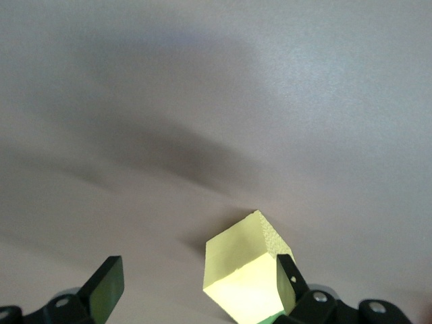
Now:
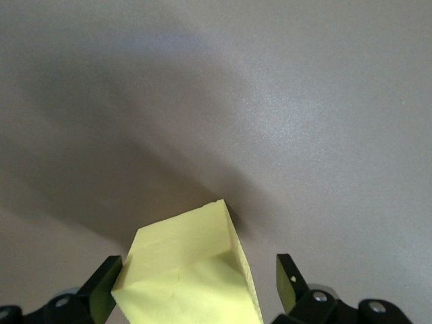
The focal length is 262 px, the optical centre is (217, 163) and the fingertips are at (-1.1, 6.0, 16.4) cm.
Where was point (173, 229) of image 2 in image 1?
[229, 240]
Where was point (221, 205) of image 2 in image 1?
[257, 215]
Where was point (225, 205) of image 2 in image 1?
[260, 214]
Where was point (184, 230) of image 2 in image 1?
[236, 239]
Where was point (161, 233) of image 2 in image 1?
[223, 243]
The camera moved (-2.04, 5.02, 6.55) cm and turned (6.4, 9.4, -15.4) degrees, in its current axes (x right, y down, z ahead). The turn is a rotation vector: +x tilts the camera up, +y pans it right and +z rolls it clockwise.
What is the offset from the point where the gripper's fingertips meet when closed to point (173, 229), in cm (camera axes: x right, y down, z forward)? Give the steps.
Match in image 1: (229, 240)
Lens distortion: small
Corrected for the turn = (229, 240) rotated by (-6.4, -9.4, 15.4) degrees = (160, 268)
Shift in y = 268 - 229 = 39 px
Pixels from centre = 268 - 163 = 105 px
Depth = (focal length * move down - pixels from centre * move ahead) / shift = (262 * 5.02 - 105 * 6.55) / 39 = (1315.24 - 687.75) / 39 = 627.49 / 39 = 16.1 cm
Right of the camera = (x - centre x) * depth / focal length = (173 - 217) * 16.1 / 262 = -2.7 cm
Down from the camera = (y - centre y) * depth / focal length = (229 - 163) * 16.1 / 262 = 4.1 cm
Offset = (right, down, depth) - fingertips = (-2.7, 4.1, 16.1) - (-1.1, 6.0, 16.4) = (-1.6, -1.9, -0.3) cm
Between the fingers? no
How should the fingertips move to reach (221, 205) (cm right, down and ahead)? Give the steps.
Match in image 1: (257, 215)
Lens distortion: small
Corrected for the turn = (257, 215) rotated by (-6.4, -9.4, 15.4) degrees = (195, 249)
Shift in y = 249 - 205 = 44 px
Pixels from centre = 249 - 163 = 86 px
Depth = (focal length * move down - pixels from centre * move ahead) / shift = (262 * 5.02 - 86 * 6.55) / 44 = (1315.24 - 563.3) / 44 = 751.94 / 44 = 17.1 cm
Right of the camera = (x - centre x) * depth / focal length = (221 - 217) * 17.1 / 262 = 0.3 cm
Down from the camera = (y - centre y) * depth / focal length = (205 - 163) * 17.1 / 262 = 2.7 cm
Offset = (right, down, depth) - fingertips = (0.3, 2.7, 17.1) - (-1.1, 6.0, 16.4) = (1.4, -3.3, 0.7) cm
Between the fingers? no
